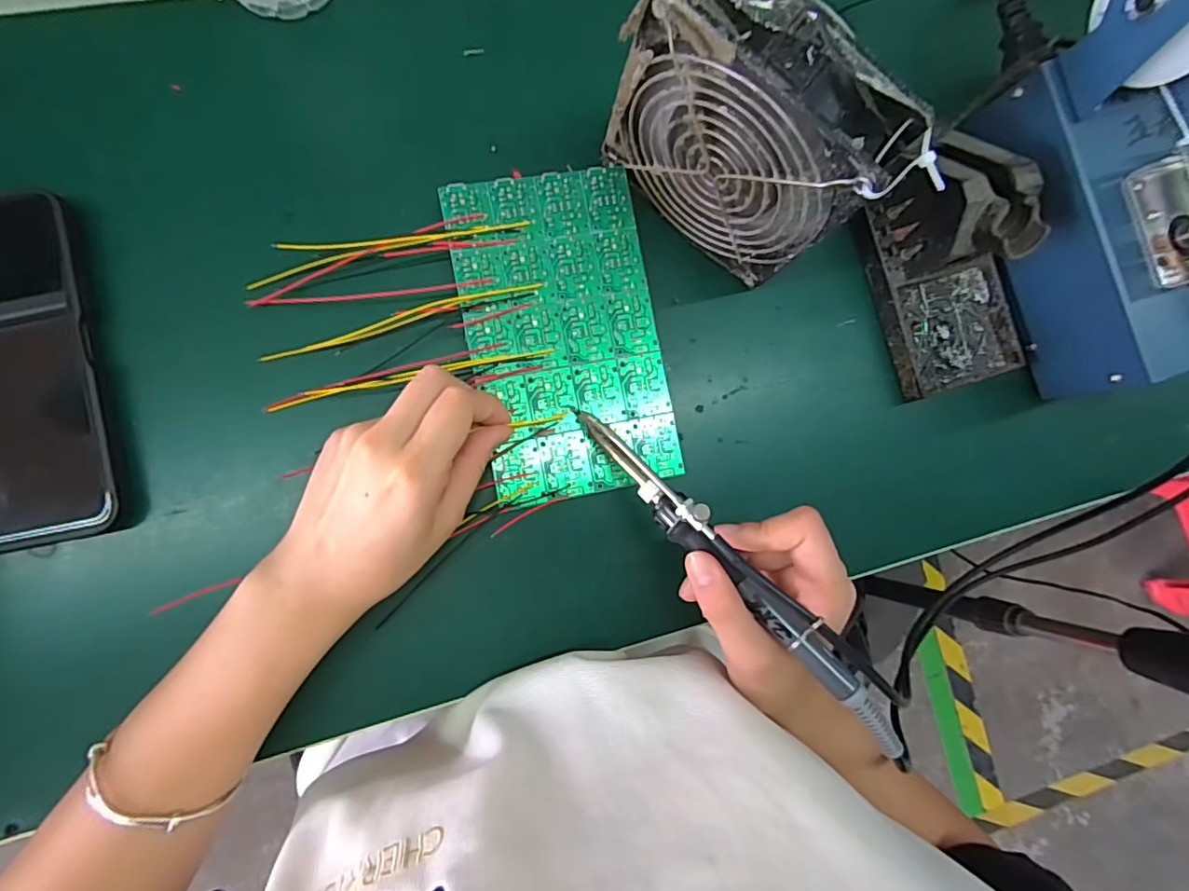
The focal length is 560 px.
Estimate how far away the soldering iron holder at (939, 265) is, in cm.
32.1
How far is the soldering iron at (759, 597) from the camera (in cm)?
26.2
